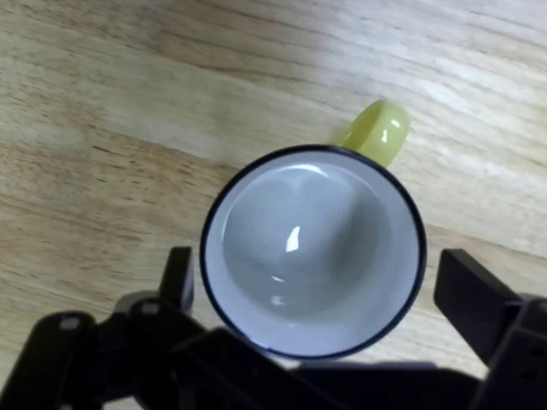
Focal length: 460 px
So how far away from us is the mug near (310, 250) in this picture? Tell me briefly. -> About 28.2 cm.
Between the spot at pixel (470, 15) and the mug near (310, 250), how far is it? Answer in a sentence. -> My estimate is 16.2 cm.
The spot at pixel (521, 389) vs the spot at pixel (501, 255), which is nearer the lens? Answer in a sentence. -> The spot at pixel (521, 389) is nearer.
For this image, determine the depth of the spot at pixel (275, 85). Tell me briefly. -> Close to 27.0 cm.
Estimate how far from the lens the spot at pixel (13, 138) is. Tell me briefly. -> 26.8 cm or so.
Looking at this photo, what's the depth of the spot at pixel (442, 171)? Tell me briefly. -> 28.2 cm, roughly.
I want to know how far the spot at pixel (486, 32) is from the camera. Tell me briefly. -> Roughly 27.1 cm.
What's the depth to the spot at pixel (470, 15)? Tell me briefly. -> About 26.9 cm.
